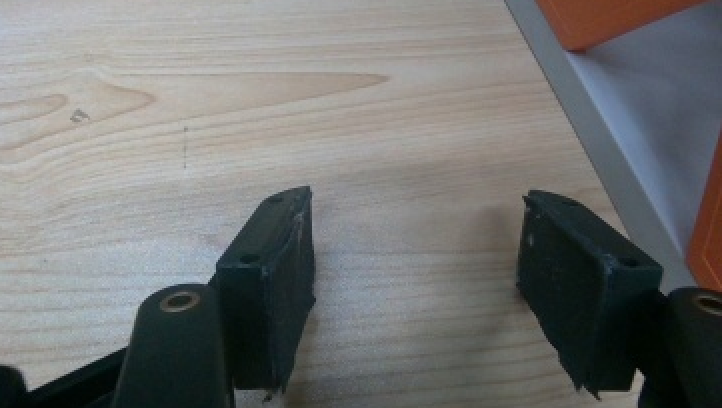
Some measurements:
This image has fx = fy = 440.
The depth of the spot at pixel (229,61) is 143 mm.
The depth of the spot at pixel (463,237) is 114 mm.
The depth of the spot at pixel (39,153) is 124 mm.
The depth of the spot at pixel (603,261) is 66 mm.
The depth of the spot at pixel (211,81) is 139 mm.
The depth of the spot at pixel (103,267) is 108 mm.
